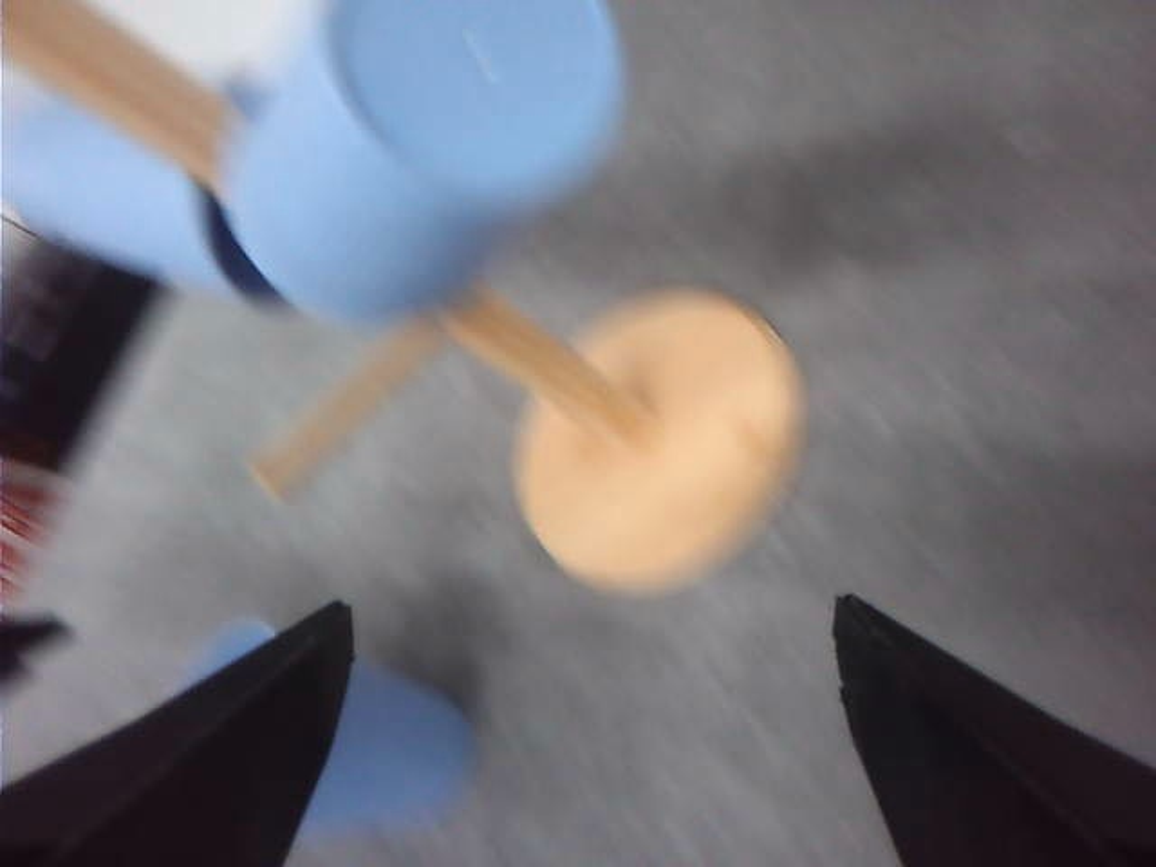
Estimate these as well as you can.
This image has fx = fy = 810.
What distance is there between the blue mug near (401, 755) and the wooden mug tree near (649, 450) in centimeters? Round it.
17

